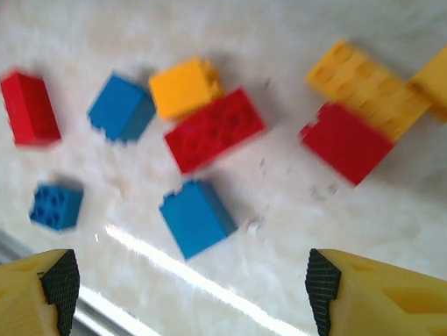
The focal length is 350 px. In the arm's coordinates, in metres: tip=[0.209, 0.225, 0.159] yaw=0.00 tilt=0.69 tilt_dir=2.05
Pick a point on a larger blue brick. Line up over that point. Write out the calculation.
Larger blue brick: at (197, 217)
Going straight down, the gripper lands at: (272, 219)
Error right in the picture ≈ -0.041 m
Error up in the picture ≈ 0.003 m
Picture right, in the arm's axes = (cos(yaw), sin(yaw)) = (cos(0.00), sin(0.00)) = (1.000, 0.000)
Picture up, in the arm's axes = (-sin(yaw), cos(yaw)) = (0.000, 1.000)
Move = error right × picture right + error up × picture up = -0.041 × (1.000, 0.000) + 0.003 × (0.000, 1.000) = (-0.041, 0.003) m
Goal = tip + move = (0.209, 0.225) + (-0.041, 0.003) = (0.168, 0.228) m
Length of the move = √((-0.041)² + 0.003²) = 0.041 m
Lined up before moving (within 0.02 m)? 0.041 ≥ 0.02, so no
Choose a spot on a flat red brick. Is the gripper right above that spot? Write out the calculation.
Flat red brick: at (214, 130)
Going straight down, the gripper lands at: (272, 219)
Error right in the picture ≈ -0.032 m
Error up in the picture ≈ 0.059 m
Picture right, in the arm's axes = (cos(yaw), sin(yaw)) = (cos(0.00), sin(0.00)) = (1.000, 0.000)
Picture up, in the arm's axes = (-sin(yaw), cos(yaw)) = (0.000, 1.000)
Move = error right × picture right + error up × picture up = -0.032 × (1.000, 0.000) + 0.059 × (0.000, 1.000) = (-0.032, 0.059) m
Goal = tip + move = (0.209, 0.225) + (-0.032, 0.059) = (0.177, 0.284) m
Length of the move = √((-0.032)² + 0.059²) = 0.067 m
Lined up (within 0.02 m)? 0.067 ≥ 0.02, so no
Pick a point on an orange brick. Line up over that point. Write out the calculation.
Orange brick: at (184, 85)
Going straight down, the gripper lands at: (272, 219)
Error right in the picture ≈ -0.048 m
Error up in the picture ≈ 0.088 m
Picture right, in the arm's axes = (cos(yaw), sin(yaw)) = (cos(0.00), sin(0.00)) = (1.000, 0.000)
Picture up, in the arm's axes = (-sin(yaw), cos(yaw)) = (0.000, 1.000)
Move = error right × picture right + error up × picture up = -0.048 × (1.000, 0.000) + 0.088 × (0.000, 1.000) = (-0.048, 0.088) m
Goal = tip + move = (0.209, 0.225) + (-0.048, 0.088) = (0.161, 0.313) m
Length of the move = √((-0.048)² + 0.088²) = 0.100 m
Lined up before moving (within 0.02 m)? 0.100 ≥ 0.02, so no
